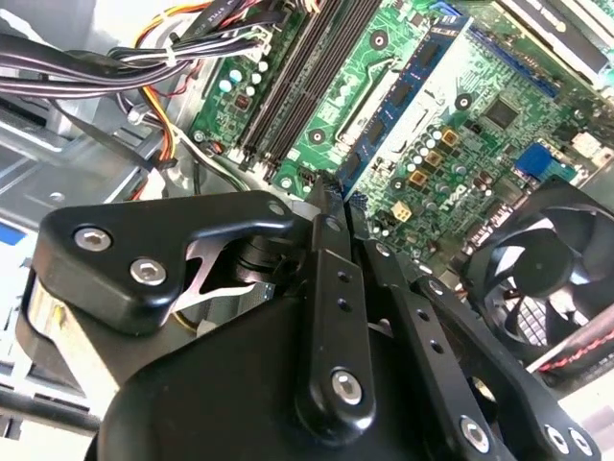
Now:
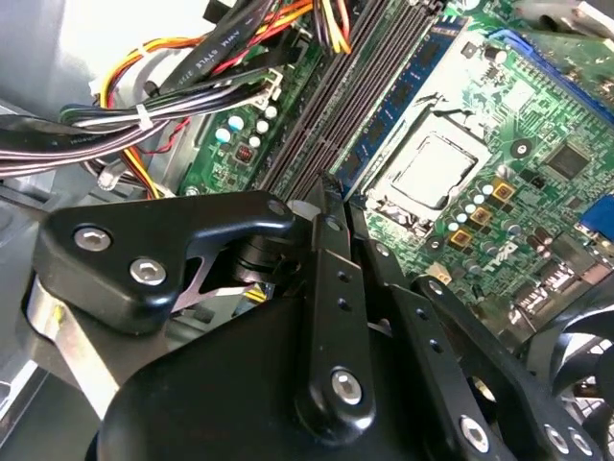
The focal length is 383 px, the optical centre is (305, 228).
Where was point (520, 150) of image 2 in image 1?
[462, 103]
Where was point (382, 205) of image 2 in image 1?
[352, 148]
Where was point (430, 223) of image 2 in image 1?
[392, 164]
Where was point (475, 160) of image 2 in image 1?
[426, 111]
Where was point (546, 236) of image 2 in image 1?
[487, 177]
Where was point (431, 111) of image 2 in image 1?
[389, 69]
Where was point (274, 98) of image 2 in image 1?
[265, 54]
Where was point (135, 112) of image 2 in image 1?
[165, 51]
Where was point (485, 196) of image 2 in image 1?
[436, 141]
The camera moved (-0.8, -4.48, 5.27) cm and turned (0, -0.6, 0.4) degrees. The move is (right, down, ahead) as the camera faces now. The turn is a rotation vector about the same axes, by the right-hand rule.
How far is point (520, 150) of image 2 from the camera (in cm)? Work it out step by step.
Match in image 1: (462, 103)
Lens distortion: small
With the camera's turn undone = (462, 103) rotated by (0, 0.6, -0.4) degrees = (466, 101)
Shift in x = 466 - 520 = -54 px
Pixels from centre = 466 - 305 = 161 px
Depth = (focal length * move right - pixels from centre * move ahead) / shift = (383 * (-0.8) - 161 * 5.27) / (-54) = (-306.4 - 848.47) / (-54) = -1154.87 / (-54) = 21.4 cm
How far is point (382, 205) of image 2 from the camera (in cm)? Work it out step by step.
Match in image 1: (352, 148)
Lens distortion: small
With the camera's turn undone = (352, 148) rotated by (0, 0.6, -0.4) degrees = (356, 148)
Shift in y = 148 - 205 = -57 px
Pixels from centre = 148 - 228 = -80 px
Depth = (focal length * move down - pixels from centre * move ahead) / shift = (383 * (-4.48) - (-80) * 5.27) / (-57) = (-1715.84 - (-421.6)) / (-57) = -1294.24 / (-57) = 22.7 cm
